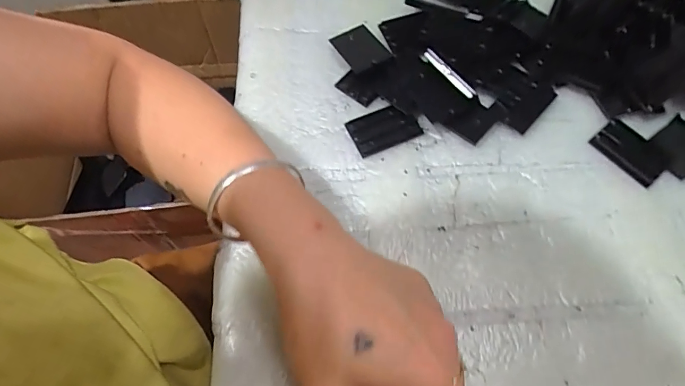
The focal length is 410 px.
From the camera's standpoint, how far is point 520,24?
36.2cm

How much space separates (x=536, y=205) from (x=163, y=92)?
0.882 feet

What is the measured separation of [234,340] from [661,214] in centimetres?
32.0

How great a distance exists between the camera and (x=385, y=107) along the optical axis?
0.34m

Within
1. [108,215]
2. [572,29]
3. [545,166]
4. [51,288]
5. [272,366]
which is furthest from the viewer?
[108,215]

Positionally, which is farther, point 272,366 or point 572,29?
point 572,29

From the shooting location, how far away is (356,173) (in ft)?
1.05

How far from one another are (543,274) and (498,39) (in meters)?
0.20

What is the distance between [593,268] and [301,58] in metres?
0.28

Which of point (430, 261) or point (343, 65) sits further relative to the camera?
point (343, 65)

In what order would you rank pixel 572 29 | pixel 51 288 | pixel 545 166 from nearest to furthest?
pixel 51 288, pixel 545 166, pixel 572 29

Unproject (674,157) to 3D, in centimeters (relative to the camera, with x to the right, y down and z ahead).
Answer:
(25.7, -2.8, 31.8)

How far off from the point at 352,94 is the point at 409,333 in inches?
8.67

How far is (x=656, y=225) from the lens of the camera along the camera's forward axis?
11.89 inches

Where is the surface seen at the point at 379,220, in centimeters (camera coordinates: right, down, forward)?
(2.7, 2.0, 30.1)

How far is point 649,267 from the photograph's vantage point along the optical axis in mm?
288

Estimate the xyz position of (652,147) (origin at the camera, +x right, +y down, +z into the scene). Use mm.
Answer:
(241, -36, 320)

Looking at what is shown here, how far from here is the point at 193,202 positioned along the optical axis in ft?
0.77

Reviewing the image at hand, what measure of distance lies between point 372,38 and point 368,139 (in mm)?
99

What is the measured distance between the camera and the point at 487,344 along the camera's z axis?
26.7 cm

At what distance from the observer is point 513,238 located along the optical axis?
0.30 m

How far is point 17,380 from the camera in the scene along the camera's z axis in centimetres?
16.7
